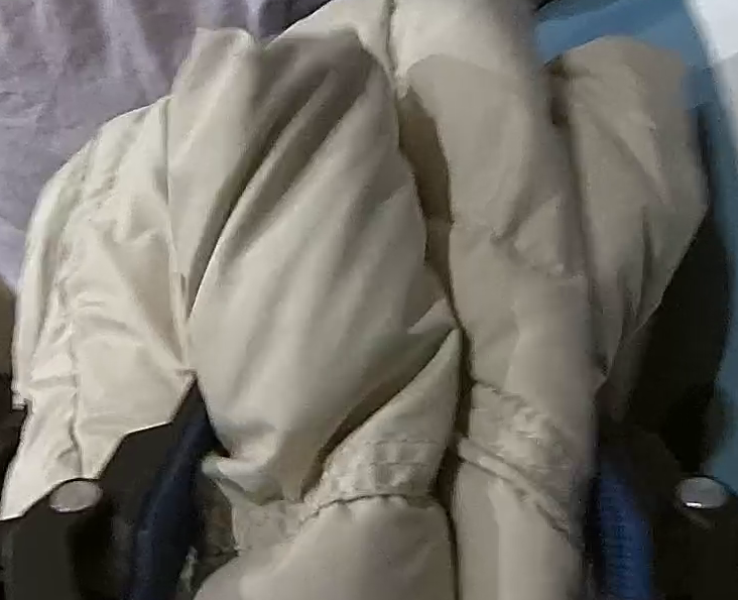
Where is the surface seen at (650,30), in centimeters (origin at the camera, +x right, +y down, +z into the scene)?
(10.8, -10.0, 20.5)

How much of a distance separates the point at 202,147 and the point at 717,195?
14.5 cm

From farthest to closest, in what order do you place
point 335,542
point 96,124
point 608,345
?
point 96,124
point 608,345
point 335,542

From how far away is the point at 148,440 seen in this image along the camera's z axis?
0.094 metres

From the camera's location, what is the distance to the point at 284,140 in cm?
9.8

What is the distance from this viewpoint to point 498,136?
11.0cm

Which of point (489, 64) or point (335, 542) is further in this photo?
point (489, 64)

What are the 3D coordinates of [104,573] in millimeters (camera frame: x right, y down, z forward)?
(-35, 37, 72)

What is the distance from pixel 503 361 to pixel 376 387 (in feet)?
0.067

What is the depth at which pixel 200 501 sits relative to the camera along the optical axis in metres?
0.095

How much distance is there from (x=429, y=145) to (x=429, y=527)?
0.225ft

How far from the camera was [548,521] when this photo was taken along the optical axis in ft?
0.282

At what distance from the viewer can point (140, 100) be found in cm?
35.6

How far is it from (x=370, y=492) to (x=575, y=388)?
35 mm

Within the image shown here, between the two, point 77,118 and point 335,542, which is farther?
point 77,118

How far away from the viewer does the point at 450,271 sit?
105 millimetres

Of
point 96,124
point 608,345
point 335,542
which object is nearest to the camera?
point 335,542

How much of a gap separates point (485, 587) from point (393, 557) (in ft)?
0.050

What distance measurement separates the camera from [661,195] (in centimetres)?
12.4

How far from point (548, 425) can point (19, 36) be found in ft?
1.379

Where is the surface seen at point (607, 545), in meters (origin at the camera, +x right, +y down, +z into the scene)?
(0.035, 0.038, 0.085)

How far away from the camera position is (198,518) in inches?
3.70
